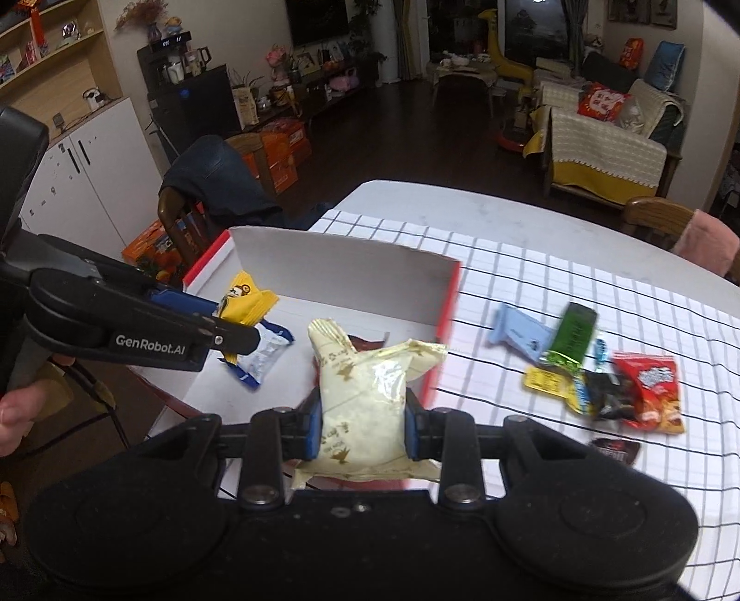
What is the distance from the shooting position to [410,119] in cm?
272.1

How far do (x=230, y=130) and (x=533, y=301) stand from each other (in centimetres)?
225.2

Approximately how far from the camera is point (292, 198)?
6.538 ft

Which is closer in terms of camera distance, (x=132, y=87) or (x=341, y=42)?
(x=132, y=87)

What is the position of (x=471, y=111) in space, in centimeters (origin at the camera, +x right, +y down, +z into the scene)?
(103.0, -197.6, 279.0)

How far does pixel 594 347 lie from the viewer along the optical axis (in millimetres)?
349

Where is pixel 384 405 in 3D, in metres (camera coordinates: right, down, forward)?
(0.007, 0.033, 0.126)

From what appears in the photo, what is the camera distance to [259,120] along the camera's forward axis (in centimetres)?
217.6

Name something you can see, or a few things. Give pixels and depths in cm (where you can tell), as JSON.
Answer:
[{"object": "dark red packet", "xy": [366, 345]}, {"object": "checked tablecloth", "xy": [532, 264], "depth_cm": 45.0}, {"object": "cream snack bag", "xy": [366, 393], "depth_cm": 12.9}]

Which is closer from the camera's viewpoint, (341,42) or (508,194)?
(508,194)

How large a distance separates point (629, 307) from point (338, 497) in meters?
0.501

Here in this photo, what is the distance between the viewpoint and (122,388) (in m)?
1.218

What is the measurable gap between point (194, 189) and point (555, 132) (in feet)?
5.621

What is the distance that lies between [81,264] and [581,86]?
311.3cm

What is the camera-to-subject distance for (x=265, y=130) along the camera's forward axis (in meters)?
2.080

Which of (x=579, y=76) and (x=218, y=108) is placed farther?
(x=579, y=76)

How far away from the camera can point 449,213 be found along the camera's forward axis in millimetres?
542

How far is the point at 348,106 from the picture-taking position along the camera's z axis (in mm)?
3109
